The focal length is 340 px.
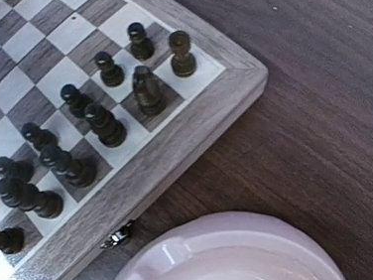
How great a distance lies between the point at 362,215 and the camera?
7.88 inches

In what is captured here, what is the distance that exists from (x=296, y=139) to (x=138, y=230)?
120 millimetres

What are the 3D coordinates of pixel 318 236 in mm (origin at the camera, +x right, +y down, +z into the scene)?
(86, 59, 198)

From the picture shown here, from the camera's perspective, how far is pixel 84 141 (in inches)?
8.06

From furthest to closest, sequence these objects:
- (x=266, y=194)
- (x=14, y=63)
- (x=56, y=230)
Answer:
(x=14, y=63) → (x=266, y=194) → (x=56, y=230)

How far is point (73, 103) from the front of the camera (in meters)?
0.195

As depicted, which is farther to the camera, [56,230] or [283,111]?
[283,111]

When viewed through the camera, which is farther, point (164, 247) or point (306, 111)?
point (306, 111)

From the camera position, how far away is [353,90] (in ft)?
0.752

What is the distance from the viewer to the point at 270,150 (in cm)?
21.9

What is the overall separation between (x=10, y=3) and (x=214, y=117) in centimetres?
20.9

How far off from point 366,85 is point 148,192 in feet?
0.586

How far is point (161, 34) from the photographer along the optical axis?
0.741 ft

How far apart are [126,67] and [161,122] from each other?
1.86 inches

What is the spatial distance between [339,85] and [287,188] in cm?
8.8

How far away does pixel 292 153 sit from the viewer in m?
0.217

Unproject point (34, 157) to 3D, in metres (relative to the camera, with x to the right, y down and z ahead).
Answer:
(-0.099, 0.010, 0.204)

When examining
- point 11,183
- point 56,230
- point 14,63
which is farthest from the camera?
point 14,63

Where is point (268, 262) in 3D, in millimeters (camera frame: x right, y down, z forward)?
(43, 62, 162)

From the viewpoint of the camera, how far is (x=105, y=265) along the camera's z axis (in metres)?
0.202

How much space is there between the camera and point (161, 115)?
206 mm

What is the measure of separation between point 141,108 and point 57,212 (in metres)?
0.080
